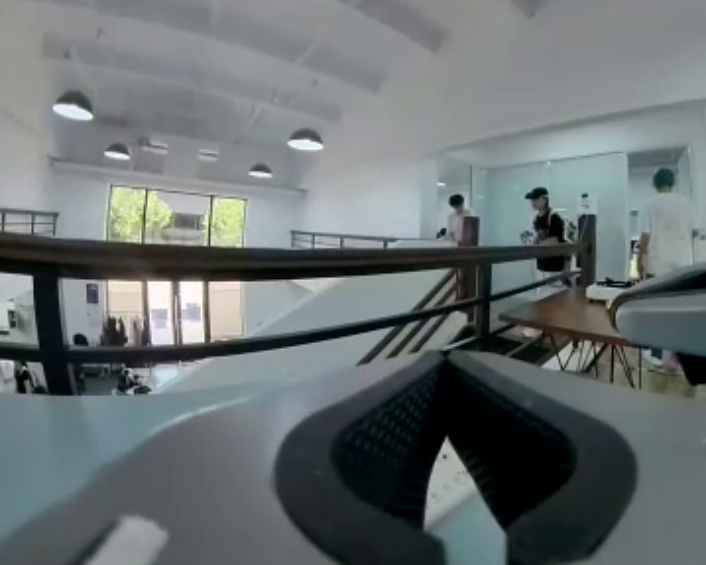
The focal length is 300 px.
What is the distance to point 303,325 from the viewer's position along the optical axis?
2.418 metres

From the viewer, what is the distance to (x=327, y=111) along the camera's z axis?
511.3 cm

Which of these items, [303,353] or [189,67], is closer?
[303,353]

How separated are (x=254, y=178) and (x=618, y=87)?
6.501 metres

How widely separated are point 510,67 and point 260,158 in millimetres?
5362

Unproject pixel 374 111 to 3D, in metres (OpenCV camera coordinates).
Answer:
(0.240, -2.792, 4.395)

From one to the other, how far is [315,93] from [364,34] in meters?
1.764

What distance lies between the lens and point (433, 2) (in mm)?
2248

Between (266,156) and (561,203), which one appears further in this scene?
(266,156)

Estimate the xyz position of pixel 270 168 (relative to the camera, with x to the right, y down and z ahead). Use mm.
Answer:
(-1886, -2380, 6298)

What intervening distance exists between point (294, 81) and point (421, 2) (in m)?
2.654

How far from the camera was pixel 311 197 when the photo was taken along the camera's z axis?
6.637m

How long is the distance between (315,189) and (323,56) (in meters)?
3.041

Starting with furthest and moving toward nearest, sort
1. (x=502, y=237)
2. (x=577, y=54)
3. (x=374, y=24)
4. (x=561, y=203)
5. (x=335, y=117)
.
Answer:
(x=335, y=117) → (x=502, y=237) → (x=561, y=203) → (x=374, y=24) → (x=577, y=54)

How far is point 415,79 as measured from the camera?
3.506 meters

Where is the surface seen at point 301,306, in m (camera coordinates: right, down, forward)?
(-0.396, 0.186, 2.432)

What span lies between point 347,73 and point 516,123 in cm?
284.9

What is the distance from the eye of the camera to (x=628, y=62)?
1.282 metres

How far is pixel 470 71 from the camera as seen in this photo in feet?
8.882

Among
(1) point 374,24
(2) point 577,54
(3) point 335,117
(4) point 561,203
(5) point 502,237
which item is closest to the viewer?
(2) point 577,54

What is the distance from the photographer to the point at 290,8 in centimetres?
272.0

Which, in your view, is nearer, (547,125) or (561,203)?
(547,125)

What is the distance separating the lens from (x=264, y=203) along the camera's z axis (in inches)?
252.85
